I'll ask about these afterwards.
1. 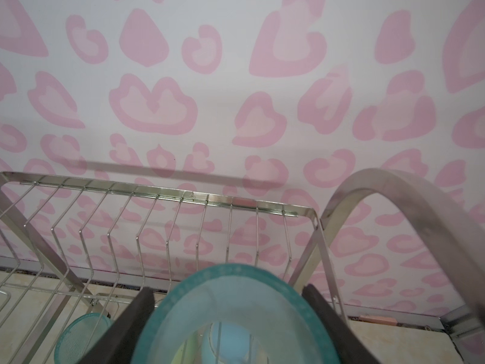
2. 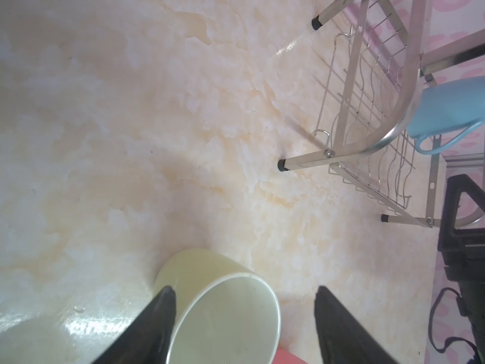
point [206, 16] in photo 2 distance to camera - 230 millimetres
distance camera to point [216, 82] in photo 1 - 212 millimetres
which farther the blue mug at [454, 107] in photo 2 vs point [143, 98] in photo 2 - The blue mug at [454, 107] in photo 2
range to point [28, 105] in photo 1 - 228 millimetres
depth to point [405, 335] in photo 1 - 435 millimetres
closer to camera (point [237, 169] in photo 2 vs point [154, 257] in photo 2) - Point [154, 257] in photo 2
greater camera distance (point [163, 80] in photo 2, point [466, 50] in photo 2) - Point [163, 80] in photo 2
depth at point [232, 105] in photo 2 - 247 millimetres
